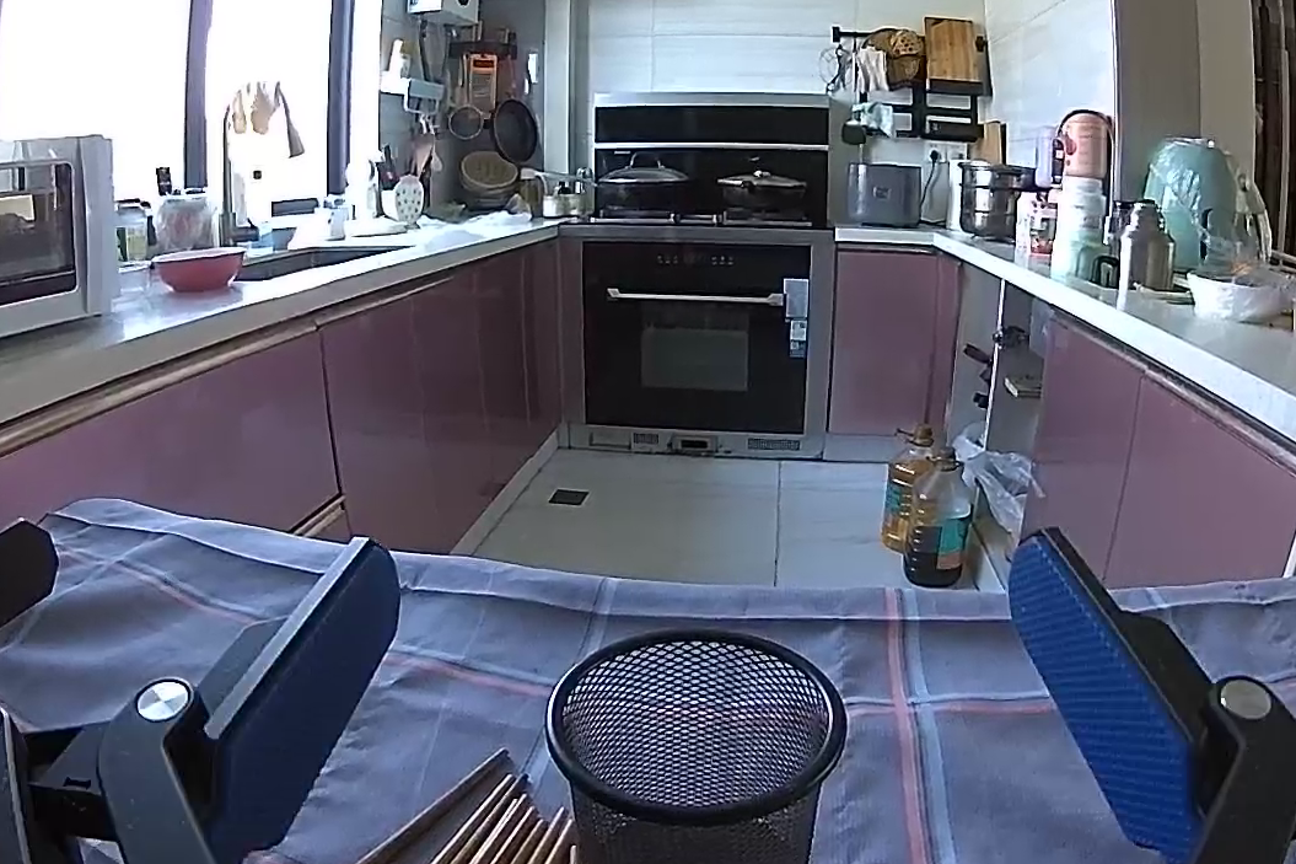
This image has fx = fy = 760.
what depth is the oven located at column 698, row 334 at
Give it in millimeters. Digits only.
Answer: 2422
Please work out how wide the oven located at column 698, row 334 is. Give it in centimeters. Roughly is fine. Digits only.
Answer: 86
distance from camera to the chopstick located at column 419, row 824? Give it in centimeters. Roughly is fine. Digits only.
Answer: 23
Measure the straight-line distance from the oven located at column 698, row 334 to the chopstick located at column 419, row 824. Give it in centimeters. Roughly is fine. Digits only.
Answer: 220
